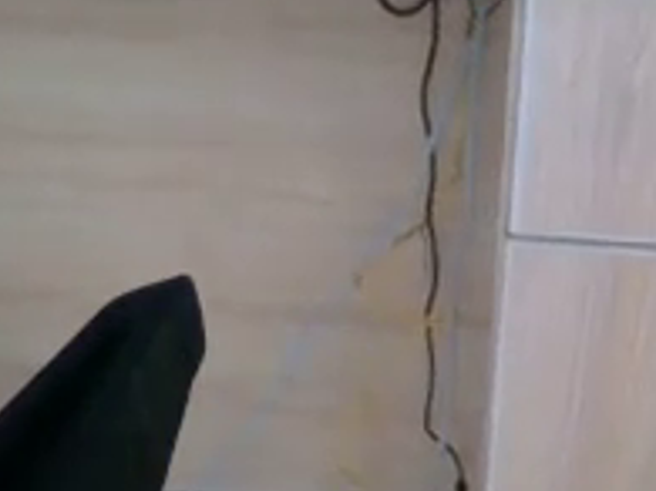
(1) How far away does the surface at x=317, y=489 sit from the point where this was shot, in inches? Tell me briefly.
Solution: In camera coordinates, the surface at x=317, y=489 has a depth of 52.4 in.
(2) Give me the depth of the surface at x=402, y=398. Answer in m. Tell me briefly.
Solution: The surface at x=402, y=398 lies at roughly 1.215 m from the camera.
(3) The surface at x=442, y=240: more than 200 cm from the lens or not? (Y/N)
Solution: N
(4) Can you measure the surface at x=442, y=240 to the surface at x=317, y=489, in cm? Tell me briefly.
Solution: The distance of the surface at x=442, y=240 from the surface at x=317, y=489 is about 40.5 cm.
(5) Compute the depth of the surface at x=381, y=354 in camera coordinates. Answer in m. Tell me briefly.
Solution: From the lens, the surface at x=381, y=354 is about 1.181 m away.
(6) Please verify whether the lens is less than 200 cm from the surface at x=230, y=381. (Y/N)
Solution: Y
